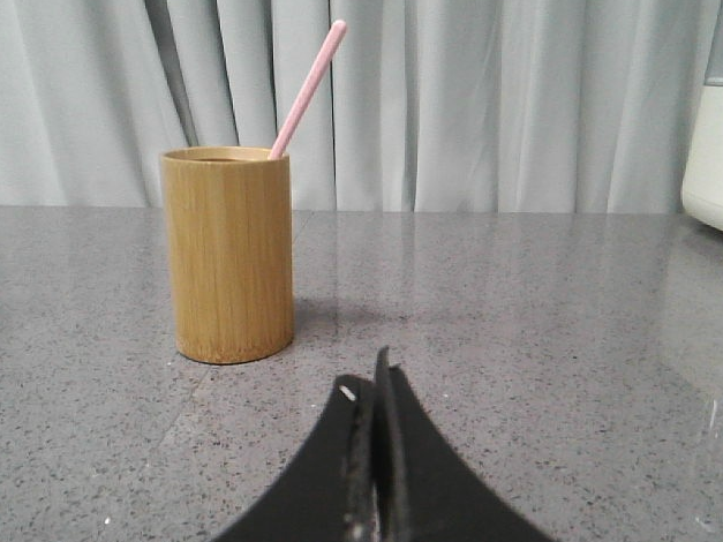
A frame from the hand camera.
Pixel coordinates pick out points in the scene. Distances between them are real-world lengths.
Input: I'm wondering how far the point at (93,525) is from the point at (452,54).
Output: My estimate is 62.9 cm.
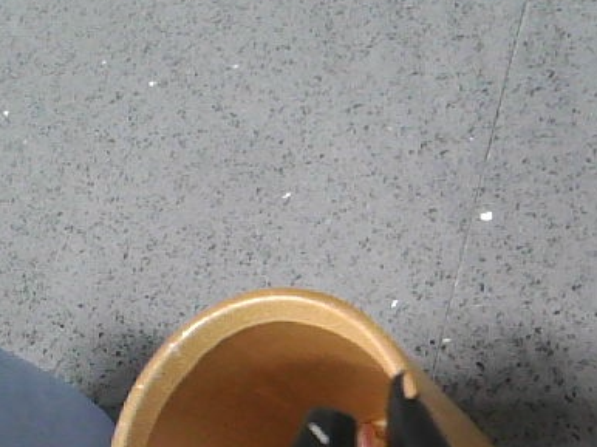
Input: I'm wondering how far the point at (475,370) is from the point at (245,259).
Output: My estimate is 12.8 cm.
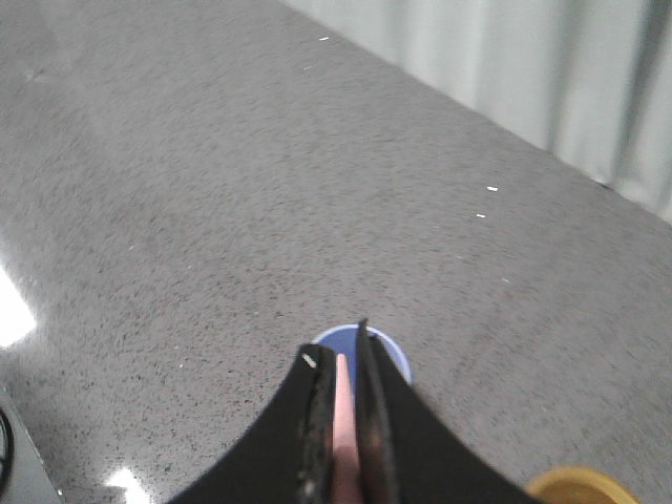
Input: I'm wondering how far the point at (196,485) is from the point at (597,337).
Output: My estimate is 52.5 cm.
